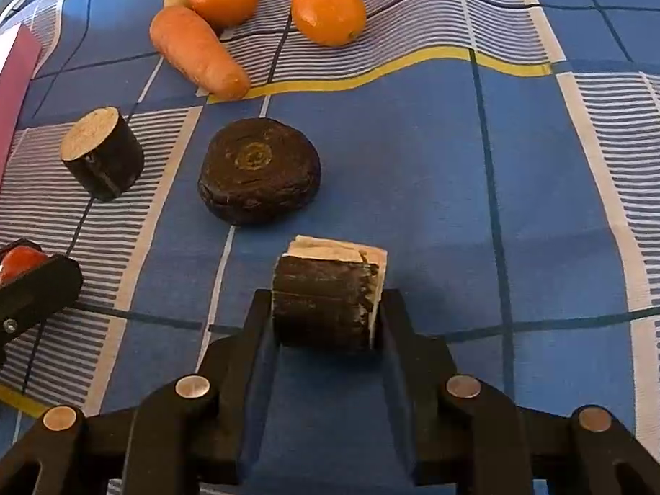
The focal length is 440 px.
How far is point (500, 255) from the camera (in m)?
0.123
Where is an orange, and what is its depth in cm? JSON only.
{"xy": [329, 14], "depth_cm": 18.8}
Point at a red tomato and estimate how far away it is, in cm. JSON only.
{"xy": [17, 261], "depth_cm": 13.5}
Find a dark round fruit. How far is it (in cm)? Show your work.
Pixel: (261, 166)
Edge pixels: (200, 171), (320, 171)
Apparent size = 320 - 200 = 120 px
True size ≈ 4.2 cm
Distance = focal length · true size / apparent size = 440 · 4.2 / 120 = 15.4 cm
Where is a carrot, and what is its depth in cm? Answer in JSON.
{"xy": [185, 39], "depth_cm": 20.5}
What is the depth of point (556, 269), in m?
0.115
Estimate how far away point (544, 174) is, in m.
0.137
